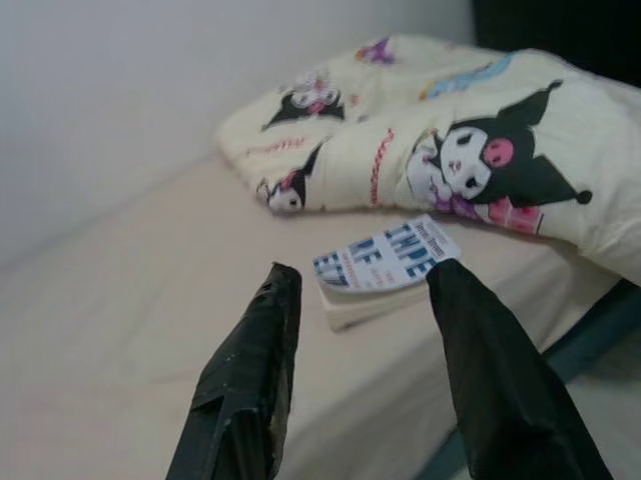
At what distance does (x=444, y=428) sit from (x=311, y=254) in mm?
341

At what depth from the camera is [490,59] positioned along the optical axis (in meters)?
0.90

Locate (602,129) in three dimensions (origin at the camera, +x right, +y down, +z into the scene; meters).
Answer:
(0.350, -0.141, 0.513)

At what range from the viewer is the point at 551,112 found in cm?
55.7

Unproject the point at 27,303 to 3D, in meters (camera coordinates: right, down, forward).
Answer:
(-0.649, 0.137, 0.894)

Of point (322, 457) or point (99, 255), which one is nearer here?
point (322, 457)

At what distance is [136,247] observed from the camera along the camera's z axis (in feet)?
2.98

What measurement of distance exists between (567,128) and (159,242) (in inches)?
30.68

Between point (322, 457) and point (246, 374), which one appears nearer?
point (246, 374)

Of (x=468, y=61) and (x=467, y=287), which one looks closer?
(x=467, y=287)

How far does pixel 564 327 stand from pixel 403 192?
1.074 ft

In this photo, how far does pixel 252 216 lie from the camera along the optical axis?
0.84m

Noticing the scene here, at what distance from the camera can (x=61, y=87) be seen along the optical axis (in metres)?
0.94

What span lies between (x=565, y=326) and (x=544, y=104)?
33.8 cm

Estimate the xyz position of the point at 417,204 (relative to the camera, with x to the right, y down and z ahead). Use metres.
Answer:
(0.148, -0.058, 0.652)

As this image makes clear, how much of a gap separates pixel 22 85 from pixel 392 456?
1061 mm

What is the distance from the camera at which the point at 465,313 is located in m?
0.08

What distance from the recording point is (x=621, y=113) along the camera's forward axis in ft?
1.70

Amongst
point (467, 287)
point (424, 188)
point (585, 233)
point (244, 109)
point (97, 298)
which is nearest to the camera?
point (467, 287)

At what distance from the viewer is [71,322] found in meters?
0.80

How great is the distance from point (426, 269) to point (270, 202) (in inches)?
13.67

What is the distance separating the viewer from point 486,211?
0.58 meters

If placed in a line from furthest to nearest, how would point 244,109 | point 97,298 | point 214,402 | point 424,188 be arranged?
point 244,109 > point 97,298 > point 424,188 > point 214,402
